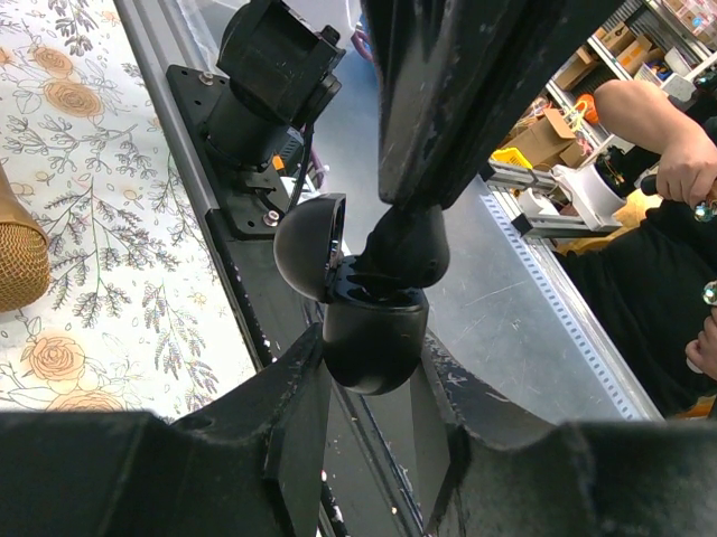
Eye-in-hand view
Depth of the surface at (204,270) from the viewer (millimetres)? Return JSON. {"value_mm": 361}
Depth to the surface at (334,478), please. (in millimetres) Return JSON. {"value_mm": 325}
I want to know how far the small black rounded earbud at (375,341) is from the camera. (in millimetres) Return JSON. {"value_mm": 104}
